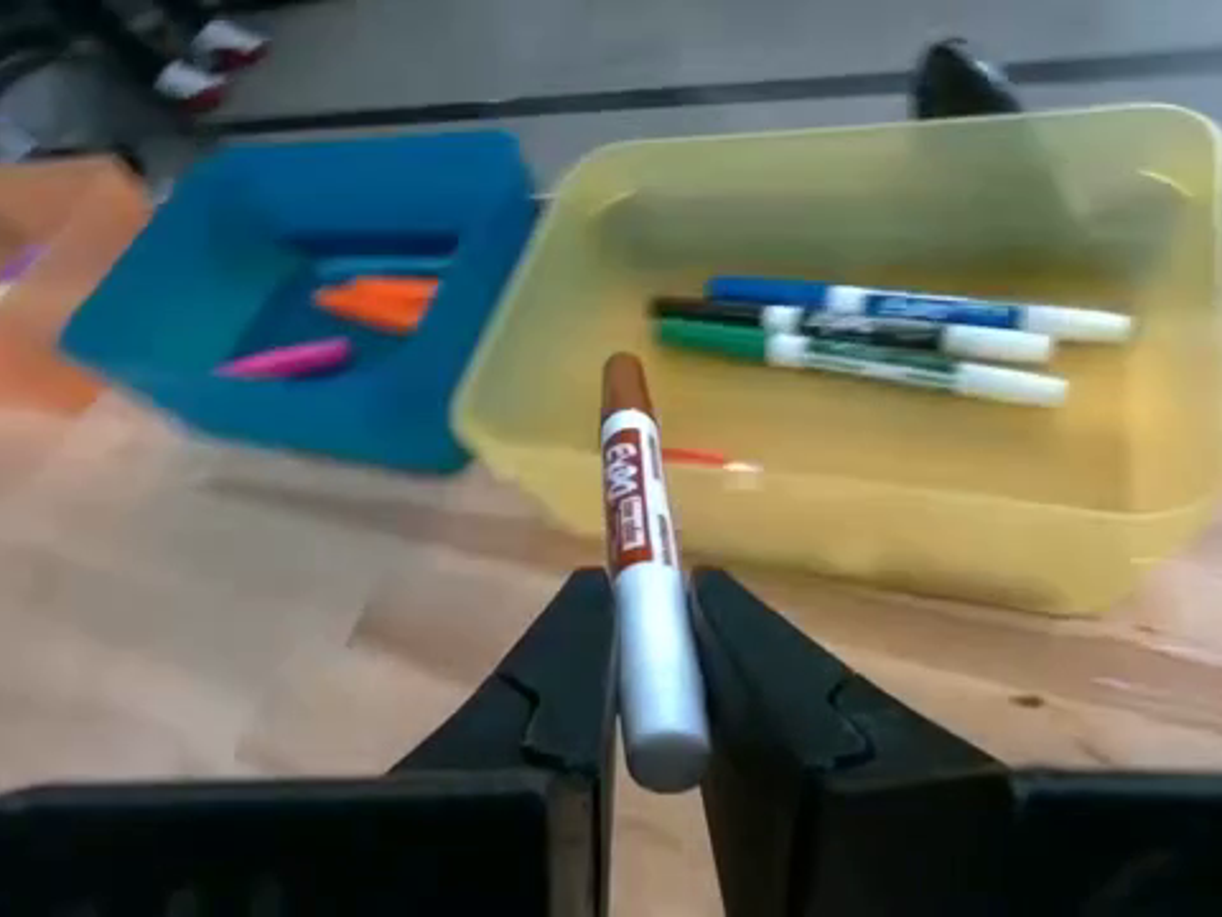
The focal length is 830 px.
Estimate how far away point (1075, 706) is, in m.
0.206
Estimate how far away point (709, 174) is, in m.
0.285
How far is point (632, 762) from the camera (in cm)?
8.2
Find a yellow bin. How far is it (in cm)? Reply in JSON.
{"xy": [1070, 551], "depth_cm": 18.2}
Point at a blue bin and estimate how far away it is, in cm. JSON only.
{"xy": [230, 383], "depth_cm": 29.5}
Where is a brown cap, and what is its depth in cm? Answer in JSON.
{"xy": [627, 385], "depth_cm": 16.4}
